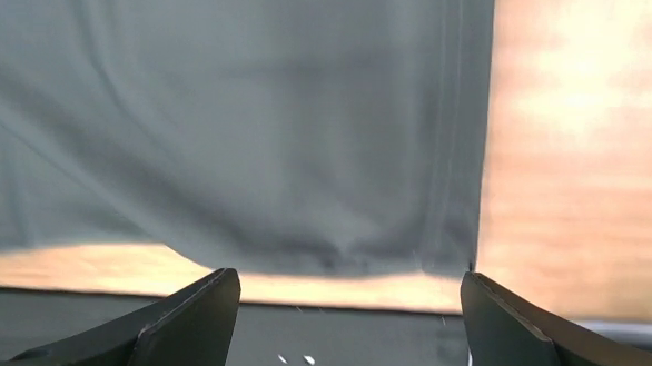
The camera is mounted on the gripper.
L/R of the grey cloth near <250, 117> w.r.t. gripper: left
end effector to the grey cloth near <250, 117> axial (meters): 0.086
